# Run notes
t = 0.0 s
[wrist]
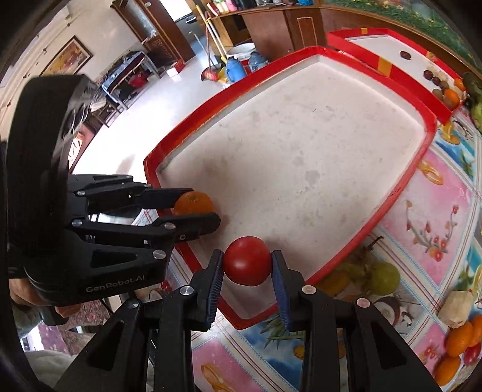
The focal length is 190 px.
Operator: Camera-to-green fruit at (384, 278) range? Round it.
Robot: About 0.10 metres.
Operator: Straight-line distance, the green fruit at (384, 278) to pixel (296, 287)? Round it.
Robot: Somewhere around 0.08 metres.
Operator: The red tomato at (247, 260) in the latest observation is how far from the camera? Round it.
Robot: 0.11 metres, roughly.
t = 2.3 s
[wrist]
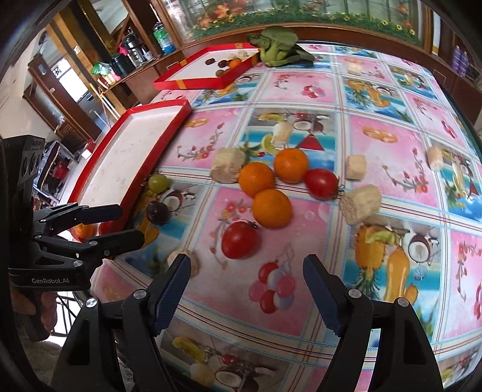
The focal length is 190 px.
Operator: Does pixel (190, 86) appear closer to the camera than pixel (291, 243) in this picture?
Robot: Nope.
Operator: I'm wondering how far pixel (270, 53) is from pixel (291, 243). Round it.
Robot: Straight line: 0.39 metres.
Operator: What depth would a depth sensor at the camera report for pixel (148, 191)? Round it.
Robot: It's 0.24 metres away.
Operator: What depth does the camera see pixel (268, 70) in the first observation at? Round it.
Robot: It's 0.19 metres away.
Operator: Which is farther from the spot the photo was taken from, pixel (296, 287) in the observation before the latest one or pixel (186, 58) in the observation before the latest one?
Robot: Probably pixel (186, 58) in the observation before the latest one.
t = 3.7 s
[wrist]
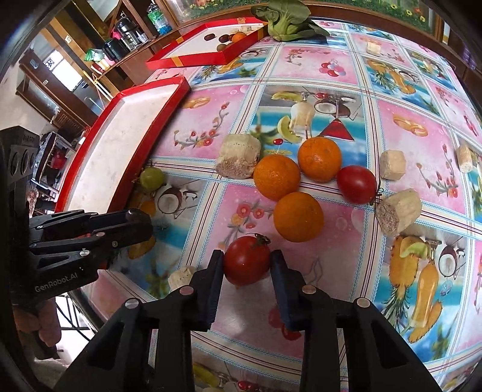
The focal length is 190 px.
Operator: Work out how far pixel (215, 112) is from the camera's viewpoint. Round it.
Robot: It's 0.21 metres away.
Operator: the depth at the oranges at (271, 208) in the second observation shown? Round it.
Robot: About 0.15 metres.
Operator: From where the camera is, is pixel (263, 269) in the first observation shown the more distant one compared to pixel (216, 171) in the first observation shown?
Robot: Nope.
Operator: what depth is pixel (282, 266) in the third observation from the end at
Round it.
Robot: It's 0.10 metres away.
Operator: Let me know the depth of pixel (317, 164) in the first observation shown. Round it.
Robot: I'd say 0.16 metres.
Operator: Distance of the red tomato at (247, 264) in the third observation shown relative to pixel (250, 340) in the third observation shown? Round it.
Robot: roughly 0.07 metres
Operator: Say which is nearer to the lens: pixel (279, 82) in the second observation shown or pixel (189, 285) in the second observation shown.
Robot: Pixel (189, 285) in the second observation shown is closer.
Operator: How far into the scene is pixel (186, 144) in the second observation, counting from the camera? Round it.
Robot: 0.27 metres from the camera.
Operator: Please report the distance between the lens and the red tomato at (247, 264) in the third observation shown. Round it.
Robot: The depth is 0.10 metres.
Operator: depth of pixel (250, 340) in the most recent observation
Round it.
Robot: Looks like 0.12 metres.
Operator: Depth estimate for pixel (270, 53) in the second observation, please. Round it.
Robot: Somewhere near 0.30 metres.
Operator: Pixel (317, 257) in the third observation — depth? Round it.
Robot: 0.13 metres, roughly.
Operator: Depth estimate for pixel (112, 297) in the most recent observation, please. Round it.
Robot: That's 0.16 metres.
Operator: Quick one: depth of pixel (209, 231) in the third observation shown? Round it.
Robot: I'd estimate 0.16 metres.
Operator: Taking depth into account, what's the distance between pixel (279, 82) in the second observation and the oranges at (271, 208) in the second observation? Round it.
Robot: Around 0.28 metres.
